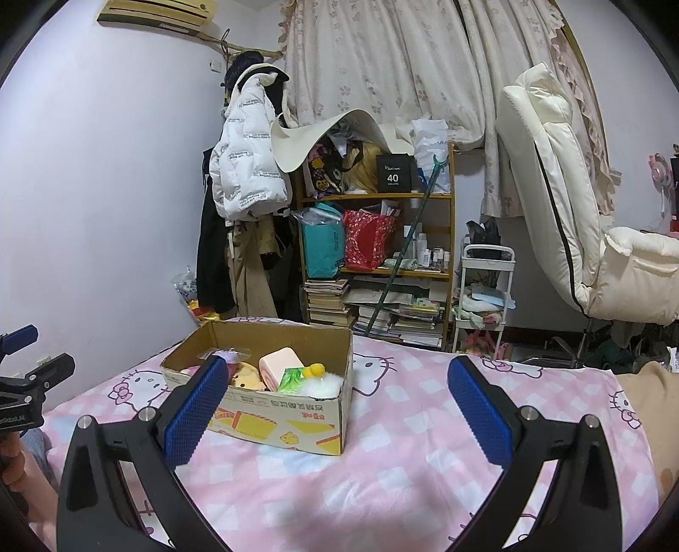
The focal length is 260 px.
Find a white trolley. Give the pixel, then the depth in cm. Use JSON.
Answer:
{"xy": [483, 292], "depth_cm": 92.6}

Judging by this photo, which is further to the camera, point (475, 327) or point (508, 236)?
point (508, 236)

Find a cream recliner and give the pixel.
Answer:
(573, 213)

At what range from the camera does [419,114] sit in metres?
1.091

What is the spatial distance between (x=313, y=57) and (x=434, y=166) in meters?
1.010

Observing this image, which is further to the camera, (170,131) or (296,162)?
(170,131)

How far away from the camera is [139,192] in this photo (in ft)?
3.088

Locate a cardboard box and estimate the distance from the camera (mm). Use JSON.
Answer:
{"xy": [280, 417], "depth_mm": 260}

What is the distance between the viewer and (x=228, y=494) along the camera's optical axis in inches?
8.22

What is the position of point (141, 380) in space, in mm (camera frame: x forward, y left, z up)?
(402, 404, -203)

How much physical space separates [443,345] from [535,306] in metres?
0.594

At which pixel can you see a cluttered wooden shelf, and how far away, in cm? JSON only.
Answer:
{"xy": [377, 237], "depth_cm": 107.5}

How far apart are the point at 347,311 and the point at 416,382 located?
82.1 centimetres

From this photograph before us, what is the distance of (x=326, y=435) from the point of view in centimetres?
26.3

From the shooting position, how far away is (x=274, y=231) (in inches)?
49.25

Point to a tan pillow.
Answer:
(652,407)

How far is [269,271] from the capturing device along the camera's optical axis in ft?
4.197

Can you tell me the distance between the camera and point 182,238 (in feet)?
3.894

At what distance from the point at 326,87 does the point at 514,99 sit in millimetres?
1035

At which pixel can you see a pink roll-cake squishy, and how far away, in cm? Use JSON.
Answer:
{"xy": [281, 366], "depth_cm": 35.3}

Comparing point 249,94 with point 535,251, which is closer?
point 535,251

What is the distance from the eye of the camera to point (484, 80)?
780 mm

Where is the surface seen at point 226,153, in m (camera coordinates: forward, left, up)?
(0.865, 0.432, 0.501)
